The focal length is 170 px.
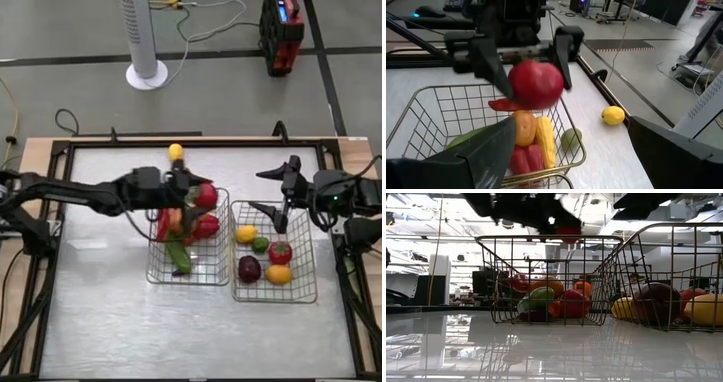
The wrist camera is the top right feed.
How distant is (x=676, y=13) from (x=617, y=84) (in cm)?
401.2

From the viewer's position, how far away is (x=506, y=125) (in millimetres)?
91

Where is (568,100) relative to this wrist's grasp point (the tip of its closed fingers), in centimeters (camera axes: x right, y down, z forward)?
(2.7, -0.2, 44.2)

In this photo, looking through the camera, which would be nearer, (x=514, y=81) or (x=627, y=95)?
(x=514, y=81)

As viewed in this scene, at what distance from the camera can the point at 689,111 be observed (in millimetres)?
1391

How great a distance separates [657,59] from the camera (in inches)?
125.52

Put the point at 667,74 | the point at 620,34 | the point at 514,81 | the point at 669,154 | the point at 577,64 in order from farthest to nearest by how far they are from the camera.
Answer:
the point at 620,34 → the point at 667,74 → the point at 577,64 → the point at 514,81 → the point at 669,154

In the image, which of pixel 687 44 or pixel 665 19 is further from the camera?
pixel 665 19

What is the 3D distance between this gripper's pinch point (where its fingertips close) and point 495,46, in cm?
14.1

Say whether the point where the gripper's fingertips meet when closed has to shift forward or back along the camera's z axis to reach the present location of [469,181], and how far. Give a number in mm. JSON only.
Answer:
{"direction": "back", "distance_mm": 50}

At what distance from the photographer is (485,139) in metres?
0.073

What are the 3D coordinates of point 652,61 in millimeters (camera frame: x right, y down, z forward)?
(1734, -614, 3080)

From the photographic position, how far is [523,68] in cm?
17.9

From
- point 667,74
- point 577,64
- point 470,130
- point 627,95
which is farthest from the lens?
point 667,74

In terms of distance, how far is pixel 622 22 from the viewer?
195.52 inches

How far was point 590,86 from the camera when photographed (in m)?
0.630

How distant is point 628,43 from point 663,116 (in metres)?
2.211

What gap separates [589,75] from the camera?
2.220ft

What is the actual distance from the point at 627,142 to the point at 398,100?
2.056 ft

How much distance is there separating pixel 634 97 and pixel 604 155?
194.2 cm

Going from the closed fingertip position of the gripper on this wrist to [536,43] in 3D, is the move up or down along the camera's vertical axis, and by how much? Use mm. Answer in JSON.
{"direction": "up", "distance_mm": 91}

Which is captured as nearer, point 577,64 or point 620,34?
point 577,64

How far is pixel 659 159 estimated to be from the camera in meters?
0.079

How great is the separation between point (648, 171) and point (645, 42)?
14.577 ft

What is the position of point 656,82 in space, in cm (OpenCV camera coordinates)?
(147.2, -19.9, 251.9)

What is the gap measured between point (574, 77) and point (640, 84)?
206.3 centimetres

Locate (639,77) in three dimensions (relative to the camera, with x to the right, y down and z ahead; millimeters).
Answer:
(1255, -282, 2574)
